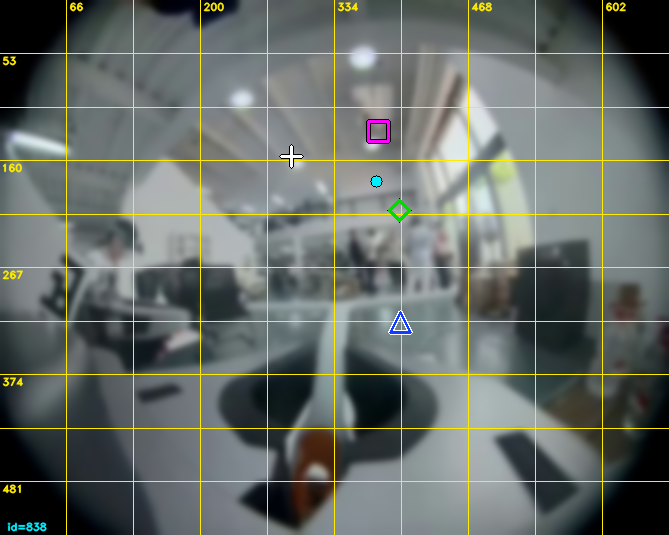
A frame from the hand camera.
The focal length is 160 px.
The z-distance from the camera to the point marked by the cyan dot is 17.8 ft.
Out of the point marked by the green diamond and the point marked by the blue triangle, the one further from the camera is the point marked by the green diamond.
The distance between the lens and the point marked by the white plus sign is 18.7 ft.
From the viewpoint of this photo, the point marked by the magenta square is 12.9 ft away.
